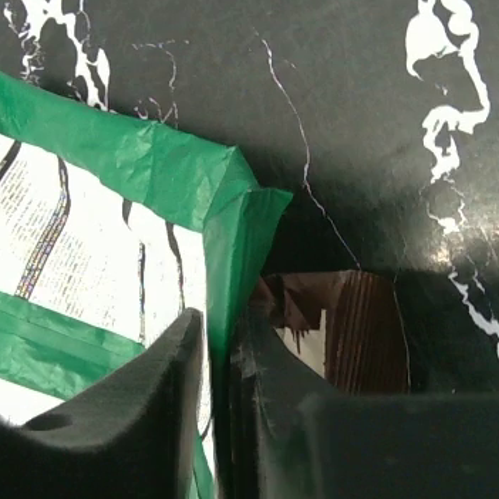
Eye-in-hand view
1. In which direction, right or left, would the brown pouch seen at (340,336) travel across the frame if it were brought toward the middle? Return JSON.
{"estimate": "left"}
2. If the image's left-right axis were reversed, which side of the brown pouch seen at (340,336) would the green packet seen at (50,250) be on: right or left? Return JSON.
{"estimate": "right"}
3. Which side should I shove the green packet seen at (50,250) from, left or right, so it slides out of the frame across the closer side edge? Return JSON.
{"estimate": "right"}
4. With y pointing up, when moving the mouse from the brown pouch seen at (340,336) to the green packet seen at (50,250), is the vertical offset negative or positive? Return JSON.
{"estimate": "positive"}
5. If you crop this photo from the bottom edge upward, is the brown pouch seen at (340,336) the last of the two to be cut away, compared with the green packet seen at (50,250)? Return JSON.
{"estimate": "no"}
